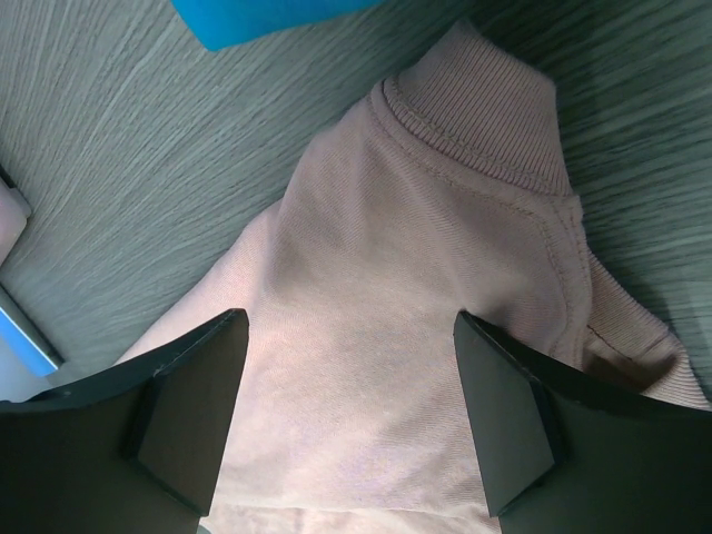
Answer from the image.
1. With pixel columns counted from the left edge, is the centre column minus the ribbed collar's column positive or negative?
negative
2. Would the NumPy slice img[:, img.shape[1] // 2:] include the ribbed collar?
yes
